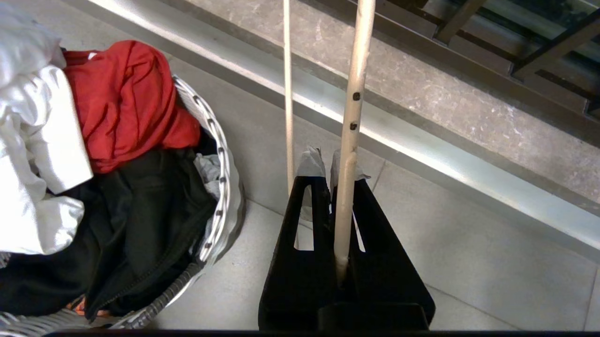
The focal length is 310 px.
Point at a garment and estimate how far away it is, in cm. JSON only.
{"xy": [42, 149], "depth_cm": 31.0}
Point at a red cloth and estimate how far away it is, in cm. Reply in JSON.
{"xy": [134, 120], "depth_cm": 34.6}
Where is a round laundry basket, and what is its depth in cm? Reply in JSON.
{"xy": [67, 318], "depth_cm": 35.7}
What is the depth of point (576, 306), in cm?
71.0
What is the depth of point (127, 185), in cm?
37.0
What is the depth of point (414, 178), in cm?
73.0
